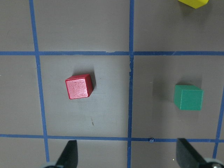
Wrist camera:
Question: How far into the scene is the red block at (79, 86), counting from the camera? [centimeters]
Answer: 37.5

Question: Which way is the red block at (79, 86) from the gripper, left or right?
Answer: left

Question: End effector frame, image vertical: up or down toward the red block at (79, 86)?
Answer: up

